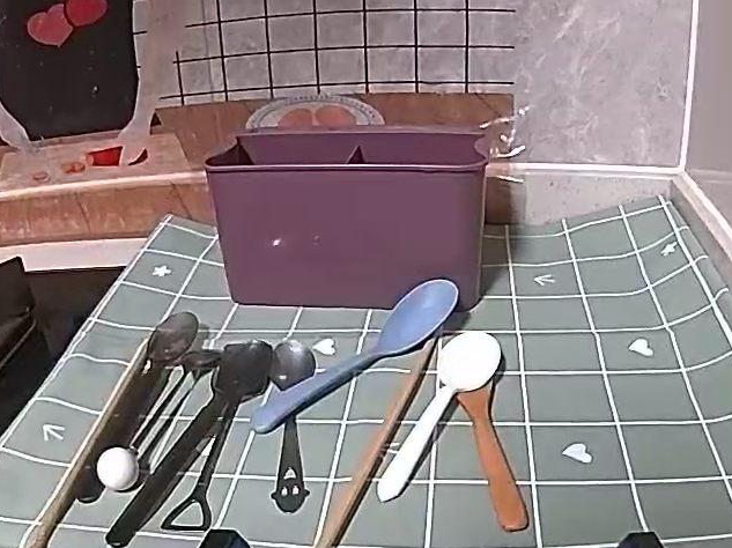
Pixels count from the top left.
Input: Always grabbing the rightmost remaining item in view, which of the purple utensil caddy @ x=346, y=217 or the wooden spoon @ x=505, y=500 gets picked second?
Output: the purple utensil caddy
Input: From the camera's viewpoint, should the purple utensil caddy @ x=346, y=217 be moved left or right to close the sideways gap to the white plastic spoon @ x=467, y=358?
Output: right
